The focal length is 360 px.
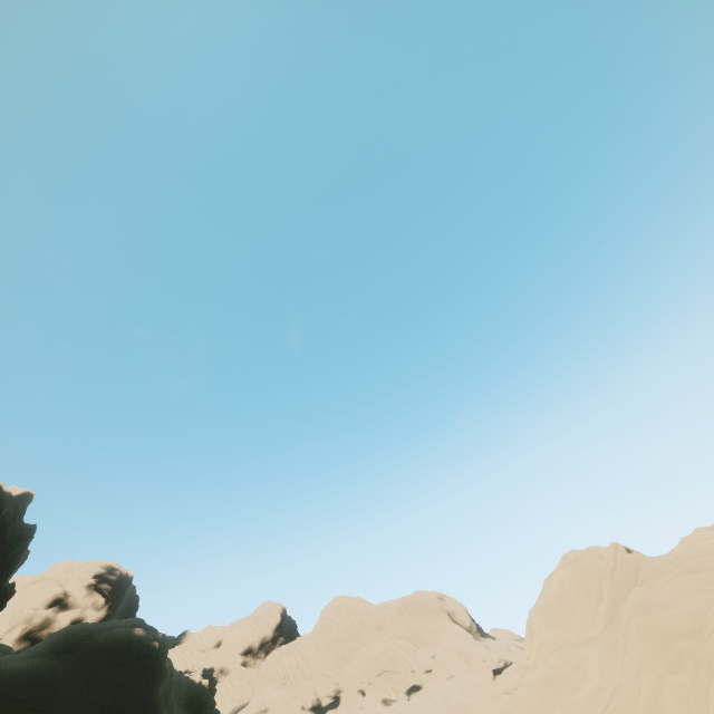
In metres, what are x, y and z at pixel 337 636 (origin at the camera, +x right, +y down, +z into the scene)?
(-4.13, 59.15, 75.56)

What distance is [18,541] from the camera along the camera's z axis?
41.3 m

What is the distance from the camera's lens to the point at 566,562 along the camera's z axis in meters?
22.0

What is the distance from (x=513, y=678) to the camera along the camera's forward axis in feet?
71.1

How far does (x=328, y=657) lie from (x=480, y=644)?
31.6m

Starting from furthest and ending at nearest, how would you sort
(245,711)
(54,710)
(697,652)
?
(245,711)
(54,710)
(697,652)

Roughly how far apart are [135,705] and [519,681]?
96.9 feet

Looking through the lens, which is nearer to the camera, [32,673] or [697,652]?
[697,652]

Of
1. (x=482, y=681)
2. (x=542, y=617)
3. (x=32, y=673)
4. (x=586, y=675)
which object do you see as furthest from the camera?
(x=482, y=681)

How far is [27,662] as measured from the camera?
30.7 meters

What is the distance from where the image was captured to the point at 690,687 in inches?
455

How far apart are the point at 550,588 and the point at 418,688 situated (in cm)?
5579

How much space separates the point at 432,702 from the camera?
57.0 m

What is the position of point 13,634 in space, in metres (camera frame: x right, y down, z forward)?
(-72.37, 58.48, 75.31)

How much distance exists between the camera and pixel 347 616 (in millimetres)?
79438

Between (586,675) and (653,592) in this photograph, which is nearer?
(653,592)

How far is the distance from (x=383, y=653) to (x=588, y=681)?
63753mm

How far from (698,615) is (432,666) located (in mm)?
66440

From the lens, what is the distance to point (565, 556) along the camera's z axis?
22.3 m

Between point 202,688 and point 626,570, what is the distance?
55.1 metres

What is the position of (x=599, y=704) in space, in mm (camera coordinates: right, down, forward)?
(10530, 15081, 15492)

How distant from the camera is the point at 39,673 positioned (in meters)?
29.1
